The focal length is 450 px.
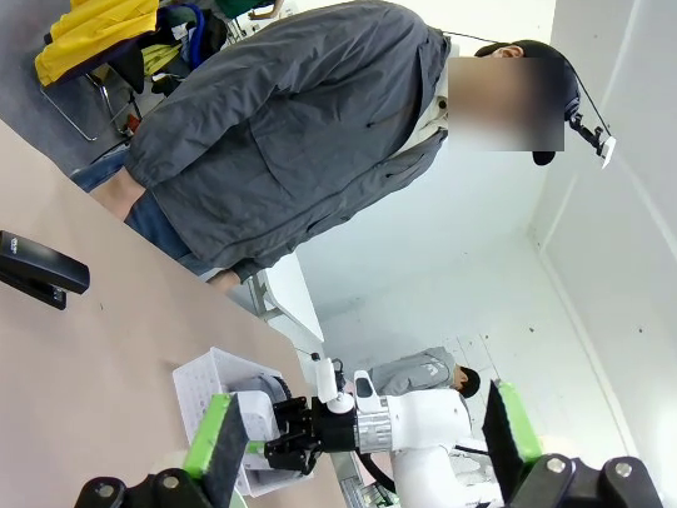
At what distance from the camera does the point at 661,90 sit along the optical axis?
1529mm

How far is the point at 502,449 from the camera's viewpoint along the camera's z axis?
0.112 m

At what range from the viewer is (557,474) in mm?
84

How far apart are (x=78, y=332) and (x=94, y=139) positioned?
2.069 m

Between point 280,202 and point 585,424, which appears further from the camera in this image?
point 585,424

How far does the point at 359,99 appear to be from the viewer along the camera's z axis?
30.37 inches

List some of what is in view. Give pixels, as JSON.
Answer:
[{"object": "basket", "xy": [208, 386]}]

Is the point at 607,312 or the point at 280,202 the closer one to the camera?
the point at 280,202

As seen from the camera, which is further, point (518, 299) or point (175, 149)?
point (518, 299)

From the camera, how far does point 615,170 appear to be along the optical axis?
7.009 feet

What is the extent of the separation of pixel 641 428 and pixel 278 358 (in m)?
2.832

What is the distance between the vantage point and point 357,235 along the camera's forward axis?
319.7 centimetres

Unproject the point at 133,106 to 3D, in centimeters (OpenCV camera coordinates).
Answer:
(-130.3, -94.1, 258.6)

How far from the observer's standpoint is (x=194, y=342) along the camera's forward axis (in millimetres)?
713

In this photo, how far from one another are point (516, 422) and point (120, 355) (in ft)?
1.653

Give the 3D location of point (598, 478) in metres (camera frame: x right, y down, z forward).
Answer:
(0.062, 0.053, 0.086)

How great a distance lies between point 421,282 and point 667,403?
7.126 feet

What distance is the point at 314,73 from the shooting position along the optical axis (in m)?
0.725
